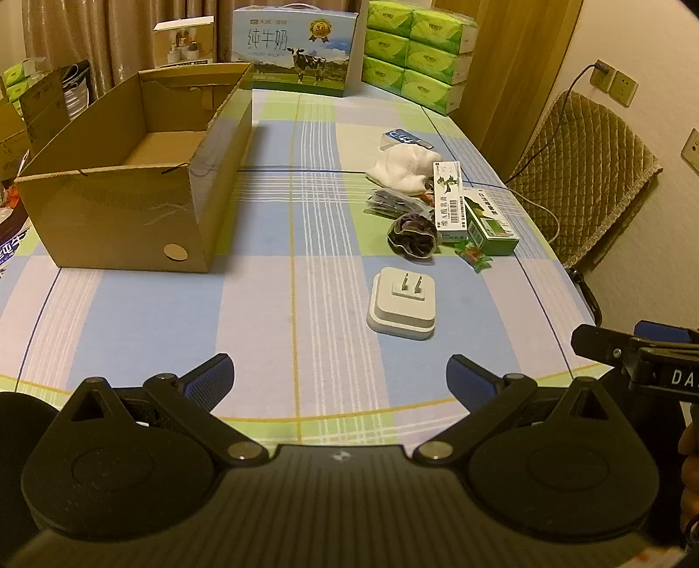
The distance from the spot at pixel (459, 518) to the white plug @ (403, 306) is 9.9 in.
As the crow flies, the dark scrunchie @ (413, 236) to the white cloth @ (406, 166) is 5.7 in.
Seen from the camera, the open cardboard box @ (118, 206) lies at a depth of 9.2 in.
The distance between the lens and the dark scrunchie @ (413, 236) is 14.2 in.
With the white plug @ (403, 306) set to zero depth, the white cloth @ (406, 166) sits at 6.2 in.
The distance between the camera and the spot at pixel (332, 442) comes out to 9.1 in.
